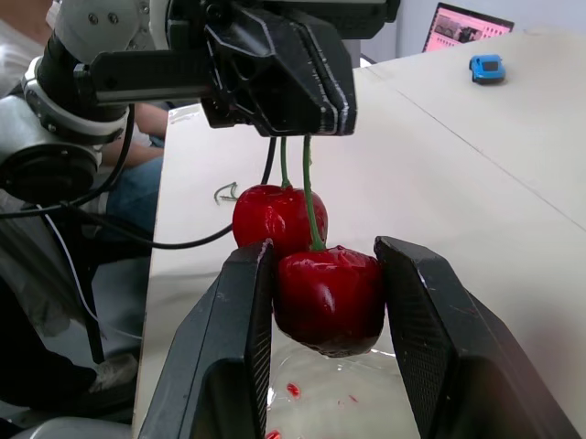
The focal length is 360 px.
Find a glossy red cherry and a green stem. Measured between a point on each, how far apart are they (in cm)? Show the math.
Glossy red cherry: at (328, 302), depth ≈ 8.1 cm
Green stem: at (318, 244), depth ≈ 10.1 cm
Difference in the image plane ≈ 1.2 cm
Depth difference = 10.1 − 8.1 = 2.0 cm
Total distance = √(difference in the image plane² + depth difference²) = √(1.2² + 2.0²) = 2.3 cm
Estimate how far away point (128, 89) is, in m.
0.128
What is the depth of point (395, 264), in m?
0.085
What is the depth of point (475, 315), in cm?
6.3
